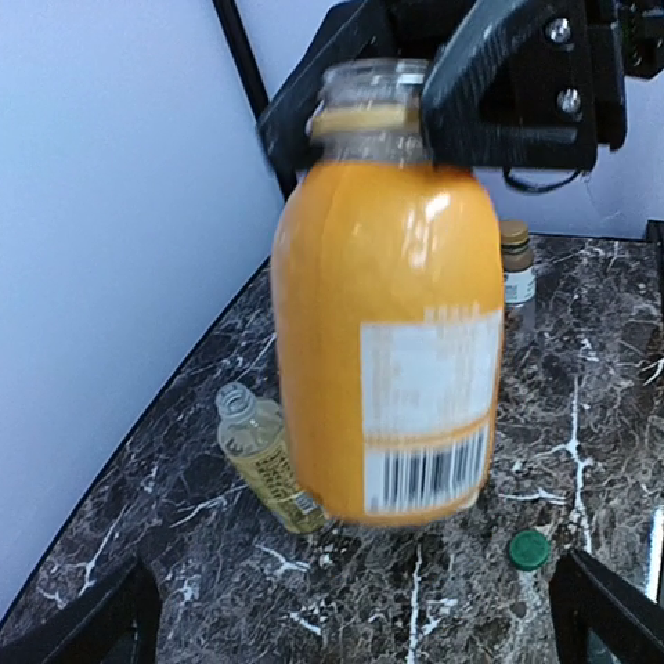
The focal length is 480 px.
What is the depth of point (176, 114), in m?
0.71
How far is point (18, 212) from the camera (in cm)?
50.1
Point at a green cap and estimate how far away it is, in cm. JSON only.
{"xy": [530, 547], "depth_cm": 39.6}
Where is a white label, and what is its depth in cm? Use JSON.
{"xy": [429, 372], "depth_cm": 10.9}
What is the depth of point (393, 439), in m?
0.11
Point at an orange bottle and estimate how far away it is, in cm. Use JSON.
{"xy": [389, 277], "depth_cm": 10.3}
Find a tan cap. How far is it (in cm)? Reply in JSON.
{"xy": [515, 231], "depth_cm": 49.5}
